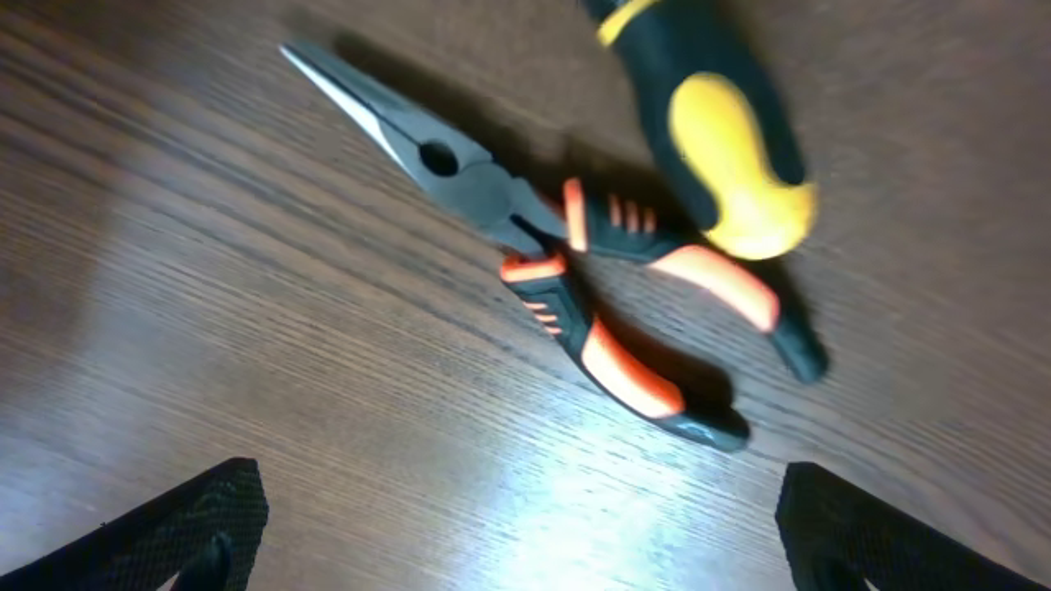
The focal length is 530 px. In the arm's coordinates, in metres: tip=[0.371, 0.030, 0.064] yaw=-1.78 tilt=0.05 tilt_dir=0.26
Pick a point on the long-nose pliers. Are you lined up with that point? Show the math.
Long-nose pliers: at (534, 270)
Where the gripper would land: (527, 316)
Gap right in the picture ≈ 0.002 m
Gap up in the picture ≈ 0.021 m
Picture right, in the arm's axes = (cos(yaw), sin(yaw)) = (cos(-1.78), sin(-1.78)) = (-0.208, -0.978)
Picture up, in the arm's axes = (-sin(yaw), cos(yaw)) = (0.978, -0.208)
Move = gap right × picture right + gap up × picture up = 0.002 × (-0.208, -0.978) + 0.021 × (0.978, -0.208) = (0.020, -0.006) m
Target = tip + move = (0.371, 0.030) + (0.020, -0.006) = (0.391, 0.024) m
Length of the move = √(0.020² + (-0.006)²) = 0.021 m
Lined up (within 0.02 m)? 0.021 ≥ 0.02, so no
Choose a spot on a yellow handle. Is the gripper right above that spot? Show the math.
Yellow handle: at (721, 148)
Where the gripper would land: (527, 316)
Gap right in the picture ≈ 0.042 m
Gap up in the picture ≈ 0.055 m
Picture right, in the arm's axes = (cos(yaw), sin(yaw)) = (cos(-1.78), sin(-1.78)) = (-0.208, -0.978)
Picture up, in the arm's axes = (-sin(yaw), cos(yaw)) = (0.978, -0.208)
Move = gap right × picture right + gap up × picture up = 0.042 × (-0.208, -0.978) + 0.055 × (0.978, -0.208) = (0.045, -0.053) m
Target = tip + move = (0.371, 0.030) + (0.045, -0.053) = (0.416, -0.023) m
Length of the move = √(0.045² + (-0.053)²) = 0.070 m
Lined up (within 0.02 m)? 0.070 ≥ 0.02, so no
